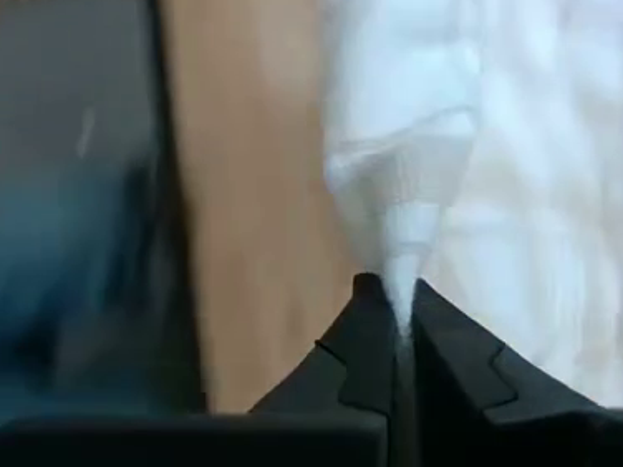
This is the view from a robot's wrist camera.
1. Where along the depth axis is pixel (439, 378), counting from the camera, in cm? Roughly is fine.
Estimated at 7 cm.
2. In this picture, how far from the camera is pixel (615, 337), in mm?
It's about 339 mm away.
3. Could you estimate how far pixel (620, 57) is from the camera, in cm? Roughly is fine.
Somewhere near 40 cm.
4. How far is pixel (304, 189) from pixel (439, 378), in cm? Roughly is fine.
About 37 cm, straight-line.
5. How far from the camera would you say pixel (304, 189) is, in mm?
Pixel (304, 189) sits about 441 mm away.
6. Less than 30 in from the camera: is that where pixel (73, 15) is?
yes
